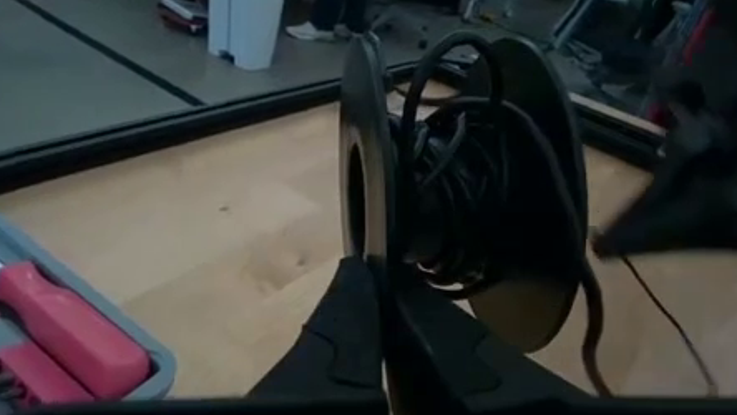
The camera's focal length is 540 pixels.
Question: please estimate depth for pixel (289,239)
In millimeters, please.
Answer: approximately 349 mm

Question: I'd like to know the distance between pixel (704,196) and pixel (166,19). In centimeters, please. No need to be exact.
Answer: approximately 347 cm

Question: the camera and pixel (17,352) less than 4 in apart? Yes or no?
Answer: no

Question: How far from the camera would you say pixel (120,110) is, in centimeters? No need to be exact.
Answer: approximately 212 cm

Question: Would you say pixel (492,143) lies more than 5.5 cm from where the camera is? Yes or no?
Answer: yes

